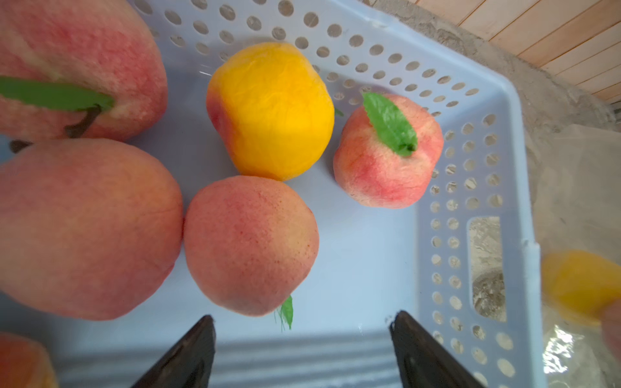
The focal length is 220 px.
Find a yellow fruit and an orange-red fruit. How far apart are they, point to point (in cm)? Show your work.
Yellow fruit: at (270, 108), depth ≈ 10.0 cm
Orange-red fruit: at (251, 237), depth ≈ 9.4 cm
Gap across the image ≈ 5.5 cm
Depth gap = 10.0 − 9.4 = 0.6 cm
Straight-line distance = √(gap across the image² + depth gap²) = √(5.5² + 0.6²) = 5.5 cm
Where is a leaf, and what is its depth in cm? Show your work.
Pixel: (391, 124)
Opposite edges: (368, 92), (410, 154)
Span in pixels = √((410 − 368)² + (154 − 92)²) = 75 px
Physical span ≈ 4.4 cm
Distance from the camera = focal length × physical span ÷ span in pixels = 220 × 4.4 ÷ 75 = 12.9 cm
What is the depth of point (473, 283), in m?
0.234
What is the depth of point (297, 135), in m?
0.107
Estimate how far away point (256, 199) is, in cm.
10.0
